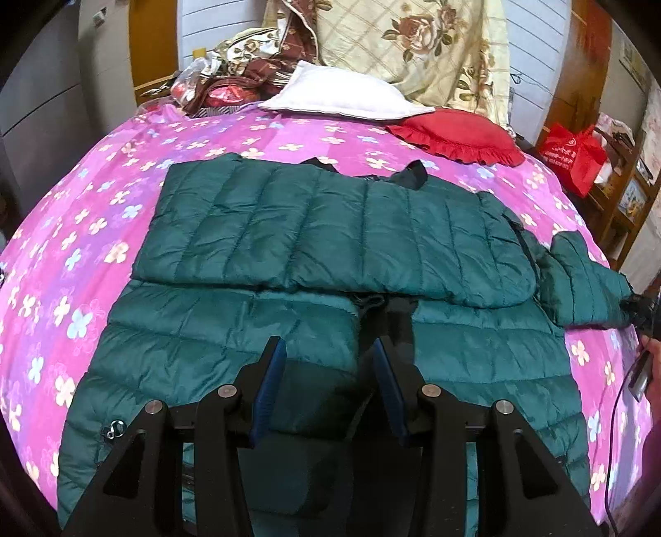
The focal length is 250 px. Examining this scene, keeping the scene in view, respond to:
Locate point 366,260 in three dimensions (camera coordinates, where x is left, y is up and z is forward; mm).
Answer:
(-26, 13, 186)

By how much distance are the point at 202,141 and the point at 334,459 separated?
0.579 metres

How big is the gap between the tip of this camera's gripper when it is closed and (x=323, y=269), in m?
0.064

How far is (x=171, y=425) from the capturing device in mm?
60

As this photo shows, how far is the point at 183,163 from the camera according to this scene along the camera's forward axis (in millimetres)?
250

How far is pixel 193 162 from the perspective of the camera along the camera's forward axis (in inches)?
9.87

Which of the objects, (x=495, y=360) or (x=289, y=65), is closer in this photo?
(x=495, y=360)

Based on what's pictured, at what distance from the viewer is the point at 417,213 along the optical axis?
240mm

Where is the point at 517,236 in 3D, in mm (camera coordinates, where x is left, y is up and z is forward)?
(-216, 47, 234)

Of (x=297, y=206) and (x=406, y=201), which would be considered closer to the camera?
(x=297, y=206)

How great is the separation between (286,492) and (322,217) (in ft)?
0.658

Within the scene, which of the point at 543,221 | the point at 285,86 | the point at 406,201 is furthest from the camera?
the point at 285,86

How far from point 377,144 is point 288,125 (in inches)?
8.07

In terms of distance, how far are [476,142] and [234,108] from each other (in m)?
0.706

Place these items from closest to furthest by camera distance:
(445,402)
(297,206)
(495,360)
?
(445,402) < (495,360) < (297,206)

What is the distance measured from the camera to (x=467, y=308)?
196 mm

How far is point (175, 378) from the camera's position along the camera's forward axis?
136 millimetres

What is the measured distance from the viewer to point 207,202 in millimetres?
216

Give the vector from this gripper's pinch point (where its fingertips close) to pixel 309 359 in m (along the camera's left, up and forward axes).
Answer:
(0.014, -0.019, 0.029)

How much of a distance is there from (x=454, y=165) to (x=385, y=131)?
18.6 centimetres

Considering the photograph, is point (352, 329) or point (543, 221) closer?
point (352, 329)

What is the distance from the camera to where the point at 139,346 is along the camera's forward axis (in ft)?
0.467

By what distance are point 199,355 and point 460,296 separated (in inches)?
7.95

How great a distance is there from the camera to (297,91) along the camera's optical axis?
0.520 m

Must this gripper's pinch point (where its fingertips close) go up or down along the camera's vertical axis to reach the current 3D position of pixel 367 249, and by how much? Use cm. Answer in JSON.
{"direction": "up", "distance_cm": 5.6}

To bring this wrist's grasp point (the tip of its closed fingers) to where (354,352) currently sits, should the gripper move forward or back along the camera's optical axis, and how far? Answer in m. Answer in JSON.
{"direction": "forward", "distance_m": 0.036}

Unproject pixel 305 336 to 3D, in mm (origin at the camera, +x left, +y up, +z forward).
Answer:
(17, -40, 170)
